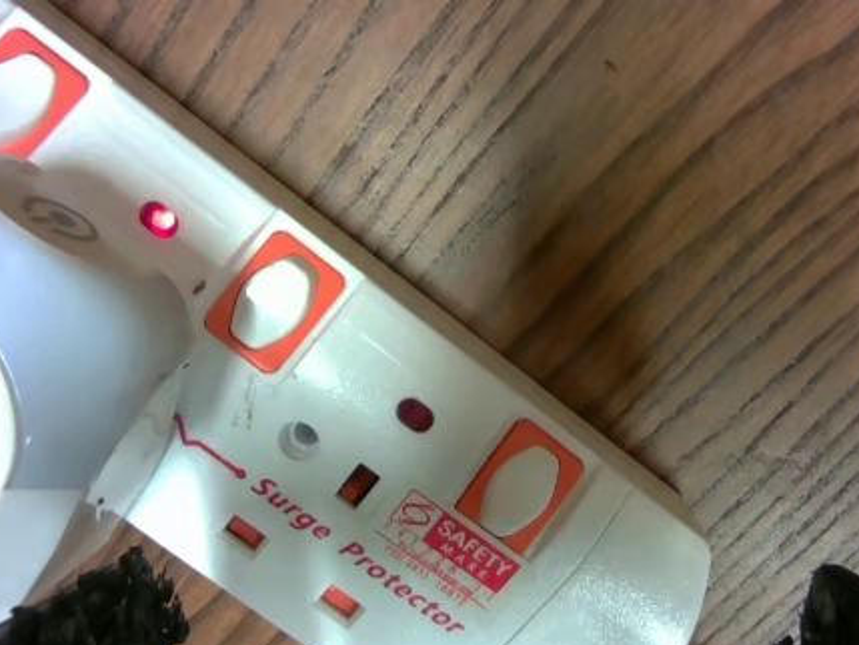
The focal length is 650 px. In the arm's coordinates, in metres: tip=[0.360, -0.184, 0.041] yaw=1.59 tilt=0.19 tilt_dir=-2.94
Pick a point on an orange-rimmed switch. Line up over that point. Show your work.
Orange-rimmed switch: at (521, 487)
Spot straight below the gripper: (495, 519)
Error right in the picture ≈ 0.005 m
Error up in the picture ≈ 0.005 m
Picture right, in the arm's axes = (cos(yaw), sin(yaw)) = (cos(1.59), sin(1.59)) = (-0.019, 1.000)
Picture up, in the arm's axes = (-sin(yaw), cos(yaw)) = (-1.000, -0.019)
Move = error right × picture right + error up × picture up = 0.005 × (-0.019, 1.000) + 0.005 × (-1.000, -0.019) = (-0.005, 0.005) m
Goal = tip + move = (0.360, -0.184) + (-0.005, 0.005) = (0.355, -0.179) m
Distance to move = √((-0.005)² + 0.005²) = 0.007 m
Already lined up (within 0.02 m)? 0.007 < 0.02, so yes
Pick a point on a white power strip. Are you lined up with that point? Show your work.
White power strip: at (387, 491)
Spot straight below the gripper: (495, 519)
Error right in the picture ≈ -0.019 m
Error up in the picture ≈ 0.004 m
Picture right, in the arm's axes = (cos(yaw), sin(yaw)) = (cos(1.59), sin(1.59)) = (-0.019, 1.000)
Picture up, in the arm's axes = (-sin(yaw), cos(yaw)) = (-1.000, -0.019)
Move = error right × picture right + error up × picture up = -0.019 × (-0.019, 1.000) + 0.004 × (-1.000, -0.019) = (-0.004, -0.019) m
Goal = tip + move = (0.360, -0.184) + (-0.004, -0.019) = (0.356, -0.203) m
Distance to move = √((-0.004)² + (-0.019)²) = 0.019 m
Lined up (within 0.02 m)? 0.019 < 0.02, so yes
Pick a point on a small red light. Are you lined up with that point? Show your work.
Small red light: at (161, 221)
Spot straight below the gripper: (495, 519)
Error right in the picture ≈ -0.057 m
Error up in the picture ≈ 0.052 m
Picture right, in the arm's axes = (cos(yaw), sin(yaw)) = (cos(1.59), sin(1.59)) = (-0.019, 1.000)
Picture up, in the arm's axes = (-sin(yaw), cos(yaw)) = (-1.000, -0.019)
Move = error right × picture right + error up × picture up = -0.057 × (-0.019, 1.000) + 0.052 × (-1.000, -0.019) = (-0.051, -0.058) m
Goal = tip + move = (0.360, -0.184) + (-0.051, -0.058) = (0.309, -0.242) m
Distance to move = √((-0.051)² + (-0.058)²) = 0.077 m
Lined up (within 0.02 m)? 0.077 ≥ 0.02, so no
